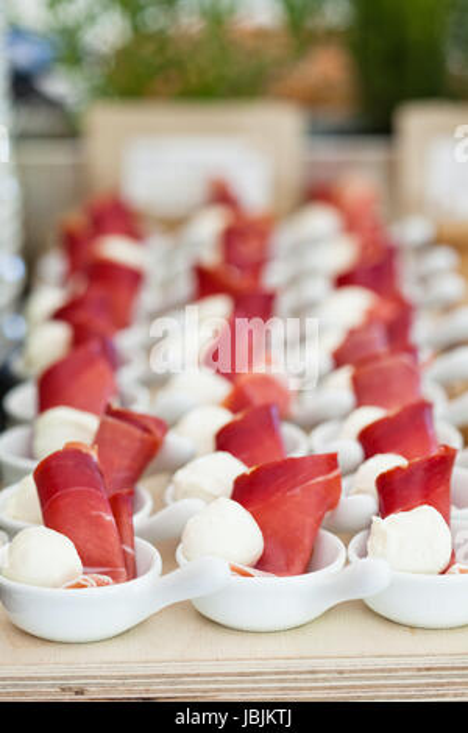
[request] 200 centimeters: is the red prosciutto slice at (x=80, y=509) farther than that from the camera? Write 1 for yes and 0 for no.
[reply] 0
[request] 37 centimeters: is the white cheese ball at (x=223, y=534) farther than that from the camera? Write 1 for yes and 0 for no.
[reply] 1
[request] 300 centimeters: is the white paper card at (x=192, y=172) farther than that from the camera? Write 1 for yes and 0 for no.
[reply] 0
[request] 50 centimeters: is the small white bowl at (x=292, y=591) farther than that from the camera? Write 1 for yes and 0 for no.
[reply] 1
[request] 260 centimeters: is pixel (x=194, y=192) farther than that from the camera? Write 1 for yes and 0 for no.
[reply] 0
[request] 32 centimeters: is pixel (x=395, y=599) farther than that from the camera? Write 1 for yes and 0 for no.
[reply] 1
